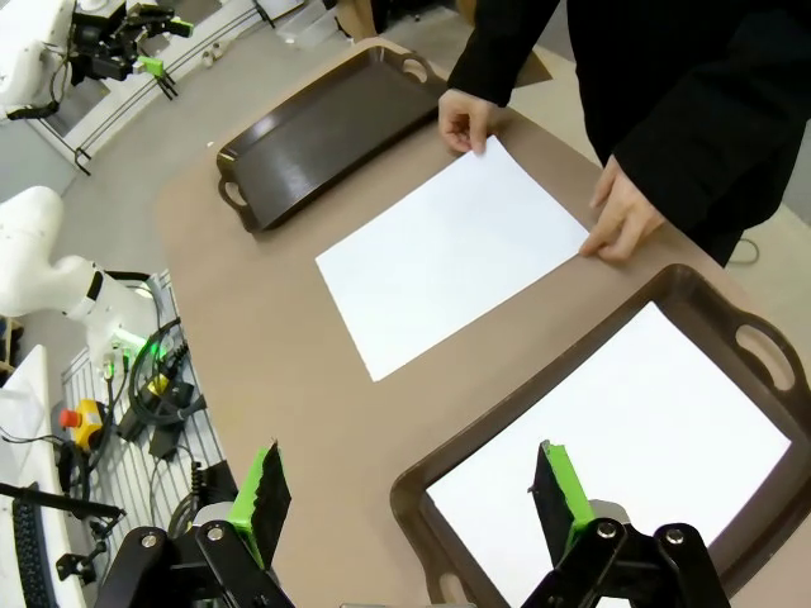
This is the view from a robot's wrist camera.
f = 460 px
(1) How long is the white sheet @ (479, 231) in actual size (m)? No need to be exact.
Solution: Roughly 0.30 m at its longest.
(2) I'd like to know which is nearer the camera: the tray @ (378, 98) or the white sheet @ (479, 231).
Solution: The white sheet, by the look of it.
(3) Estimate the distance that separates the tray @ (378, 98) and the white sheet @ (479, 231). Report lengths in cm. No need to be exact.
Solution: Somewhere around 36 cm.
